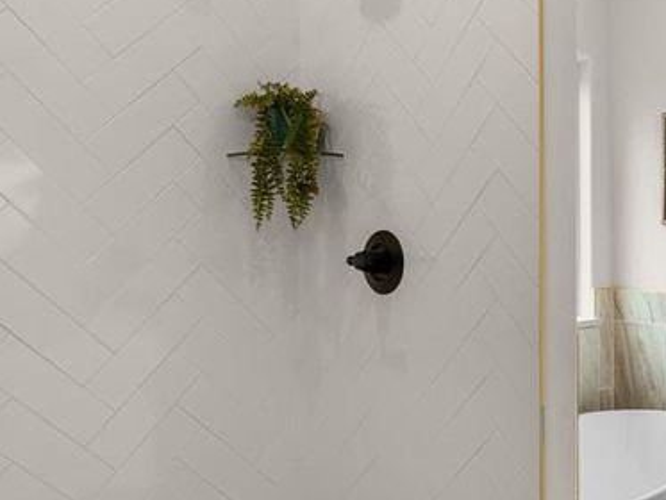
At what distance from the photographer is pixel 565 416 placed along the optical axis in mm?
1465

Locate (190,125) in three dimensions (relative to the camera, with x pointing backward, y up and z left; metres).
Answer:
(-1.82, 0.28, 0.30)

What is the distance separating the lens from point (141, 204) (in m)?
1.76

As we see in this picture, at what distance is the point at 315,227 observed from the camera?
1.94 m

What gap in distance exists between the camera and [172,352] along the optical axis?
5.90 feet

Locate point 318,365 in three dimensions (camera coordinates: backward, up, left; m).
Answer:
(-1.96, -0.29, 0.02)

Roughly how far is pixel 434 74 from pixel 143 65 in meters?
0.62

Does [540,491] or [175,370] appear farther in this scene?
[175,370]

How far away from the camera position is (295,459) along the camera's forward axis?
6.54 ft

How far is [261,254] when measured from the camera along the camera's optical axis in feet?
6.33

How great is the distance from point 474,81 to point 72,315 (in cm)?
93

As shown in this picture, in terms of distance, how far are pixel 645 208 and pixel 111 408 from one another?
7.35ft

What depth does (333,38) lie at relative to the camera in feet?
6.17

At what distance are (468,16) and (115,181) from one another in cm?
81

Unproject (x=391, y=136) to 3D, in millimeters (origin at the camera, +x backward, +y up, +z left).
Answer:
(-1728, 256, -141)

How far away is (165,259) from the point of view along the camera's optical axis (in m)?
1.79

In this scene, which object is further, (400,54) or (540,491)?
(400,54)

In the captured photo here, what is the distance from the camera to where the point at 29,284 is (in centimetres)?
164

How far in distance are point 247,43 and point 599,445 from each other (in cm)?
202

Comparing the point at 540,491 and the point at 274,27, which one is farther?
the point at 274,27

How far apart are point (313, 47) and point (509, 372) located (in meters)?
0.96
